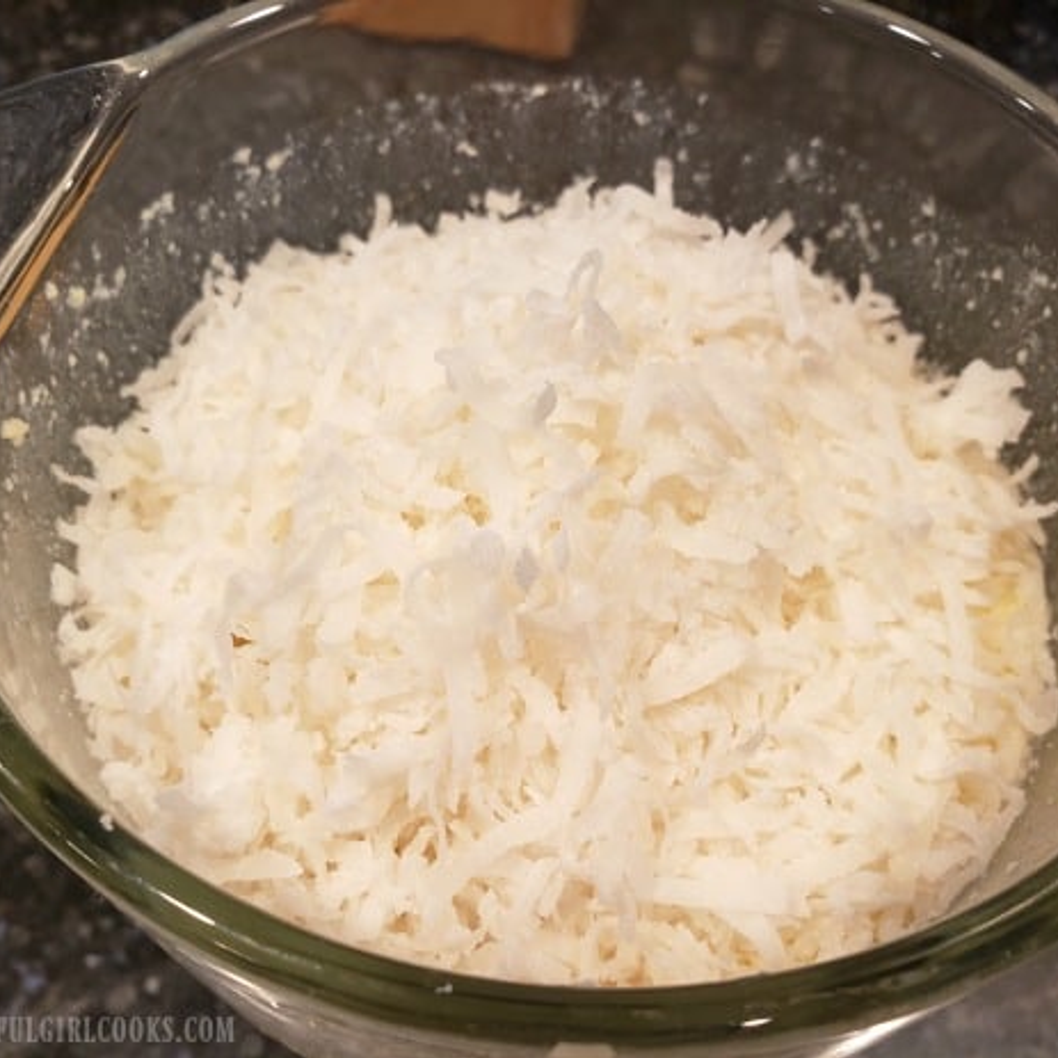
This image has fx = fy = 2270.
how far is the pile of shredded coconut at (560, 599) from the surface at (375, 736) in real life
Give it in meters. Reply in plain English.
The surface at (375, 736) and the pile of shredded coconut at (560, 599) are 0.032 m apart.

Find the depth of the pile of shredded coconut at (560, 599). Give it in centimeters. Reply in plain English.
The z-distance from the camera to the pile of shredded coconut at (560, 599) is 31.5 cm.

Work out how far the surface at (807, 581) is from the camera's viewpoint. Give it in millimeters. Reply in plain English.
Measured from the camera, the surface at (807, 581) is 331 mm away.

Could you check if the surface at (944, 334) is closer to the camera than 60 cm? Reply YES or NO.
YES

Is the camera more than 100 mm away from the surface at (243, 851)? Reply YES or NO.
YES

